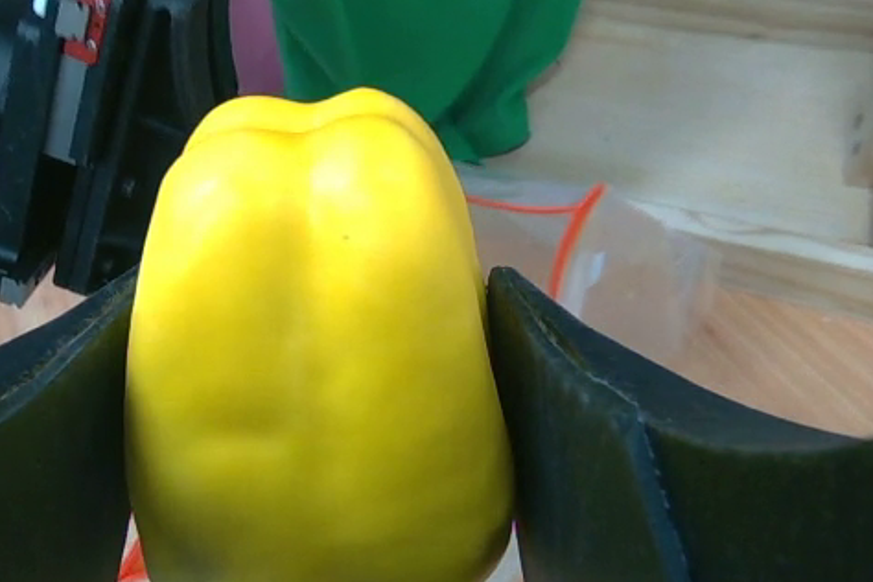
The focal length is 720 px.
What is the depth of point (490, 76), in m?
0.510
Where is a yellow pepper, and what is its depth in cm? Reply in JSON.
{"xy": [321, 461], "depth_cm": 9.6}
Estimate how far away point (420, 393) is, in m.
0.098
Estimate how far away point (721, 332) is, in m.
0.433
